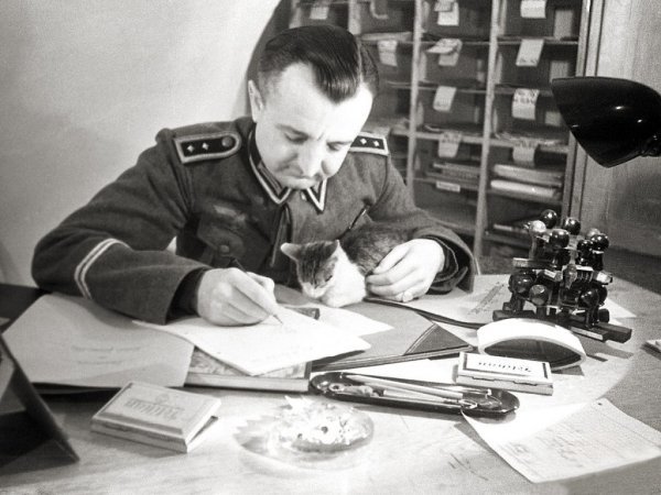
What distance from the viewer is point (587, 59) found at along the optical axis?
1972mm

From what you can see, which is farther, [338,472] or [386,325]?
[386,325]

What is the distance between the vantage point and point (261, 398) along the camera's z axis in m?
0.65

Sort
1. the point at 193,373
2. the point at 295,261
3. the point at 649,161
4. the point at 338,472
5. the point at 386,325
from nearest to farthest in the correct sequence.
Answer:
the point at 338,472 < the point at 193,373 < the point at 386,325 < the point at 295,261 < the point at 649,161

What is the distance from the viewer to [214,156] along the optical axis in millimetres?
1103

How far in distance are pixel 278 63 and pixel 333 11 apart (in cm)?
175

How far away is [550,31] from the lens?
244cm

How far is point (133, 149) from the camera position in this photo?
4.25ft

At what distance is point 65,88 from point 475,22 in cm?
189

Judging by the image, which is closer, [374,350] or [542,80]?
[374,350]

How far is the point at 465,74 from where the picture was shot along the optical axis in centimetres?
263

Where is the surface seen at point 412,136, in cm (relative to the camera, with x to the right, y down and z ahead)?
(33, -44, 261)

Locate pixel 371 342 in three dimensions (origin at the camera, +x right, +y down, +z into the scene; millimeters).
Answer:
(49, 114, 780)

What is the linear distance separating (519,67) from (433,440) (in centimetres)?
221

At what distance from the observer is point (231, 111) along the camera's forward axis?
158 cm

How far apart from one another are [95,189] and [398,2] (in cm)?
173

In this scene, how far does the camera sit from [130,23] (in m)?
1.16

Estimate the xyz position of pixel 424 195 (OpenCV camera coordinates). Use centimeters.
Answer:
(40, -22, 279)

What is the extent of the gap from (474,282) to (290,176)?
0.36 metres

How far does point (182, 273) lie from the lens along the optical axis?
2.75 feet

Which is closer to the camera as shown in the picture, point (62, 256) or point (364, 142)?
point (62, 256)

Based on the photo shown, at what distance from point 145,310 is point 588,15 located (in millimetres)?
1743

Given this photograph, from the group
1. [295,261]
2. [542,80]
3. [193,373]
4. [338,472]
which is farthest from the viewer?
[542,80]
